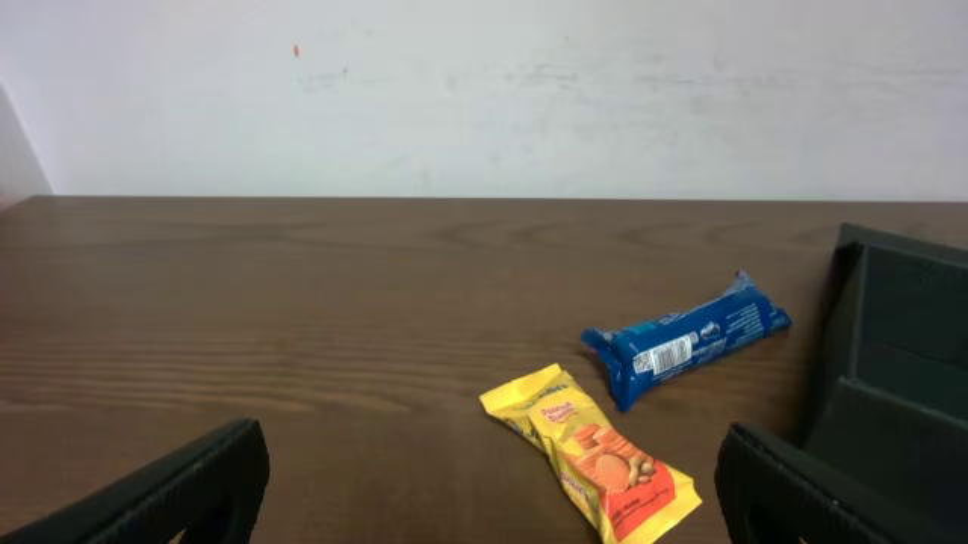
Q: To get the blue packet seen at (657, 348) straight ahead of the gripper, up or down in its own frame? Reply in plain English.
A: It's down in the gripper's frame.
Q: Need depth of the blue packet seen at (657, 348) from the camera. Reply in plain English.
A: 0.313 meters or so.
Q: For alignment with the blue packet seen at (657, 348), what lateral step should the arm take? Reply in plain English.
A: Estimate: 0.109 meters right.
